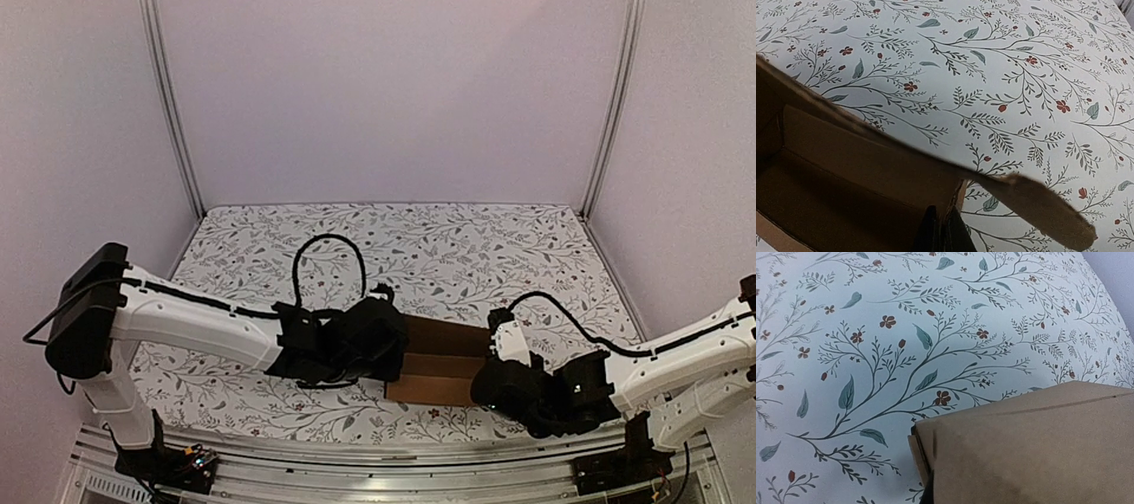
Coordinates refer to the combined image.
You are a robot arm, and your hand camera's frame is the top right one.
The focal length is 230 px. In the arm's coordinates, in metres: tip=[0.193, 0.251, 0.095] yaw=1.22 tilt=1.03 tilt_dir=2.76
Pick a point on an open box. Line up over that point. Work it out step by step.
Open box: at (845, 172)
Going straight down, the gripper lands at: (937, 222)
Offset right in the image ≈ -0.079 m
Offset up in the image ≈ 0.039 m
Image right, in the arm's axes = (cos(yaw), sin(yaw)) = (cos(1.22), sin(1.22)) = (0.344, 0.939)
Image up, in the arm's axes = (-sin(yaw), cos(yaw)) = (-0.939, 0.344)
Move = offset right · image right + offset up · image up = -0.079 · (0.344, 0.939) + 0.039 · (-0.939, 0.344) = (-0.064, -0.061) m
New position = tip + move = (0.193, 0.251) + (-0.064, -0.061) = (0.129, 0.190) m
Length of the move = √((-0.064)² + (-0.061)²) = 0.088 m
Lined up before the move (within 0.02 m)? 0.088 ≥ 0.02, so no
